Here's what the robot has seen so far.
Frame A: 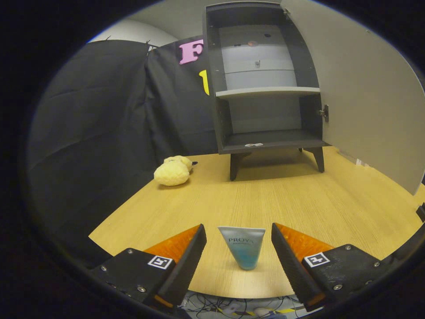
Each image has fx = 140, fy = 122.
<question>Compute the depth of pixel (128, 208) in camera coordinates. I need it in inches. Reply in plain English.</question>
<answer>About 17.6 in.</answer>
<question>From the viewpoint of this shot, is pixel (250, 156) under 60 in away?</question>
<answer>Yep</answer>
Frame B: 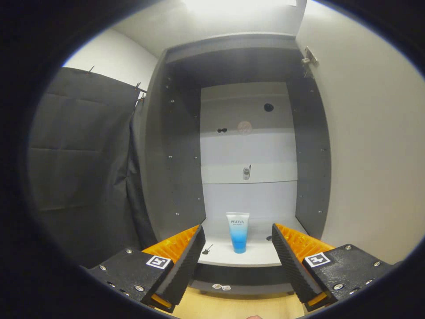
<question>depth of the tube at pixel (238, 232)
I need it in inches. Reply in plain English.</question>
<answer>Approximately 10.8 in.</answer>
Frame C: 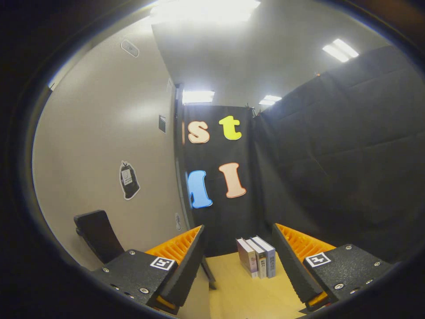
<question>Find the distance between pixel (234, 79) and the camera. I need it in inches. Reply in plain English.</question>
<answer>Depth: 87.8 in.</answer>
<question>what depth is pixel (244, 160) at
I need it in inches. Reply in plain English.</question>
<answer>The depth is 51.2 in.</answer>
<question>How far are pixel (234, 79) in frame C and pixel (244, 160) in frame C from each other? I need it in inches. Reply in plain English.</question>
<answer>Roughly 75.8 in in a straight line.</answer>
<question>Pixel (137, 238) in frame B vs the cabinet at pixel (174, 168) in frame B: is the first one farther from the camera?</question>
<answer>Yep</answer>
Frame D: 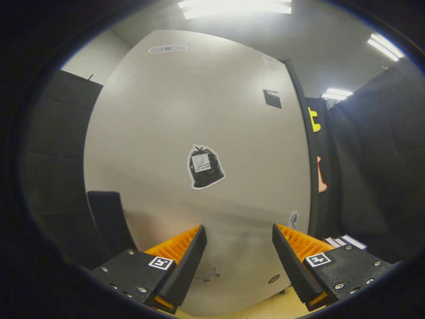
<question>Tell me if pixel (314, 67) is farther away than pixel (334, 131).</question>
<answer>Yep</answer>
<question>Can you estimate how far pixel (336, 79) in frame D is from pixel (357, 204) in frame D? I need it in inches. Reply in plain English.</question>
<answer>The distance is about 102.2 in.</answer>
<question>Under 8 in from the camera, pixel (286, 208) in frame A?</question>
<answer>Nope</answer>
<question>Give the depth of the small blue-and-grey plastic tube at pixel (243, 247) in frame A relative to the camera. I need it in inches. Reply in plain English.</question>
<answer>Approximately 5.4 in.</answer>
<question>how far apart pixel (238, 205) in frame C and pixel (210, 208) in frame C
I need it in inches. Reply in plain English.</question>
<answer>Best guess: 9.2 in.</answer>
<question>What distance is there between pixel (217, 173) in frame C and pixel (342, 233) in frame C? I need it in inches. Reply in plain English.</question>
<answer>The distance is about 41.1 in.</answer>
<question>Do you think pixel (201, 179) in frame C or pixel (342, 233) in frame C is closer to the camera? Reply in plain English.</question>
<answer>pixel (342, 233) in frame C</answer>
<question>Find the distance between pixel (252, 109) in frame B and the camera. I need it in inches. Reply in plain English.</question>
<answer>19.9 in.</answer>
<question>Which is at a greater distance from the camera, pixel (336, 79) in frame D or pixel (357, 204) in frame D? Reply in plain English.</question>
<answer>Pixel (336, 79) in frame D is more distant.</answer>
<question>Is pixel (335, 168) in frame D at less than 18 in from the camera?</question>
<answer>Nope</answer>
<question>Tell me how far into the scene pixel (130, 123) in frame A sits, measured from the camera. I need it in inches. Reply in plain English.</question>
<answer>About 37.4 in from the camera.</answer>
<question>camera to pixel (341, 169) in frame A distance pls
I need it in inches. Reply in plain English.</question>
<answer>About 15.1 in.</answer>
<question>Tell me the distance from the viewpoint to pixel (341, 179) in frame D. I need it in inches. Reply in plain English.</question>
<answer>31.5 in or so.</answer>
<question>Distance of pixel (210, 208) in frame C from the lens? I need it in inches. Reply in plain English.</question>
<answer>Roughly 42.1 in.</answer>
